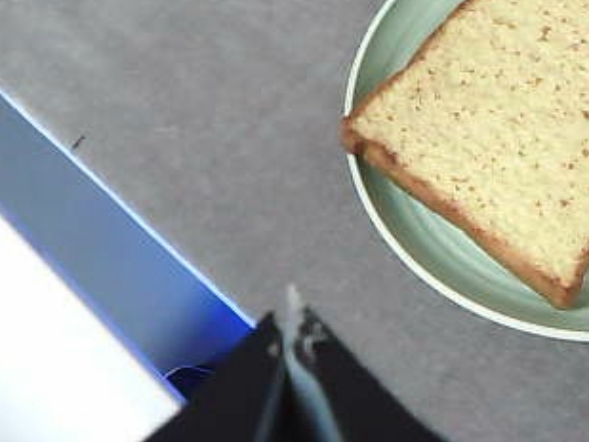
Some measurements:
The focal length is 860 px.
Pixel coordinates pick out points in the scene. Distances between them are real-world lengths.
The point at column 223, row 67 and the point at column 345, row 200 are 98 mm apart.
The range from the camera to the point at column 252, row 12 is 434 mm.
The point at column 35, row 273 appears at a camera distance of 419 mm.
